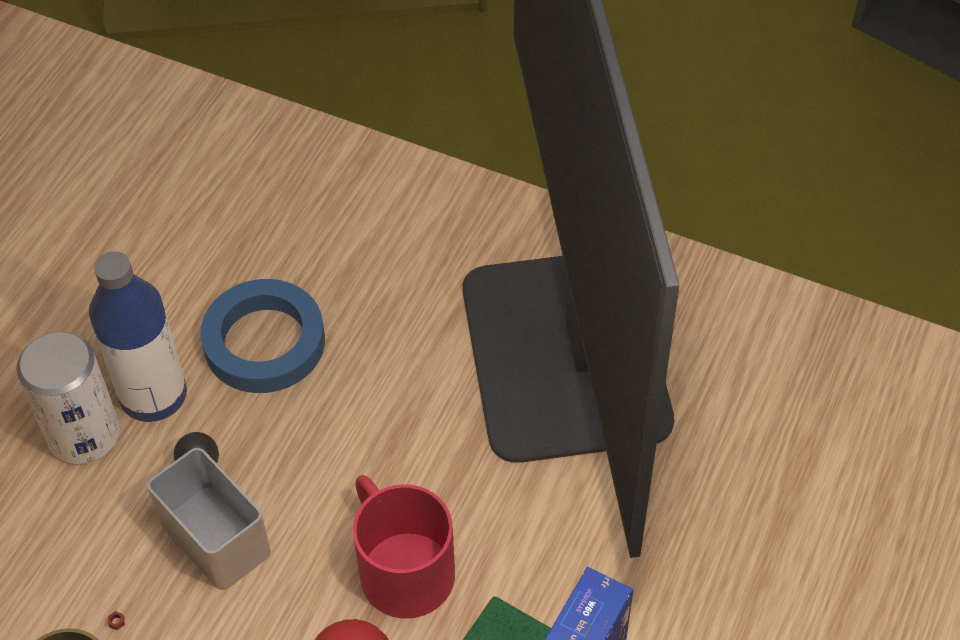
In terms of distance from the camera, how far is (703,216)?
2.610 metres

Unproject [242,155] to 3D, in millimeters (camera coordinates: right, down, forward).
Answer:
(-244, -169, 1694)

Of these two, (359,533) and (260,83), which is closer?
(359,533)

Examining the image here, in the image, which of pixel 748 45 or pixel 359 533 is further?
pixel 748 45

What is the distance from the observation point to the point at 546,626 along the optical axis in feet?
4.452

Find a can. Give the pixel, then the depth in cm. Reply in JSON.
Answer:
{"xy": [68, 397], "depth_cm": 139.4}

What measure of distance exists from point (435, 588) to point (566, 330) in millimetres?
305

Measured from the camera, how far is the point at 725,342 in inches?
61.11

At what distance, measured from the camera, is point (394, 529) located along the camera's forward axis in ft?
4.673

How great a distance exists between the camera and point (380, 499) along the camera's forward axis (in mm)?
1374

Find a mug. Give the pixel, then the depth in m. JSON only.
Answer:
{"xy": [403, 543], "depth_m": 1.429}

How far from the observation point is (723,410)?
4.949 ft

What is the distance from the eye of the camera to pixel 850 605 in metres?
1.394

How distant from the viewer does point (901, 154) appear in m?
2.680

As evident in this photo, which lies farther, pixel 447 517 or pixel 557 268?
pixel 557 268

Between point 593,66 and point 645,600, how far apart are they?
1.607ft

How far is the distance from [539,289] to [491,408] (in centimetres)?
14.2

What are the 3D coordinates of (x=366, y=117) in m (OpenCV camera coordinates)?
(-0.189, -0.337, 2.741)

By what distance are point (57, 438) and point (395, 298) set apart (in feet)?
1.132
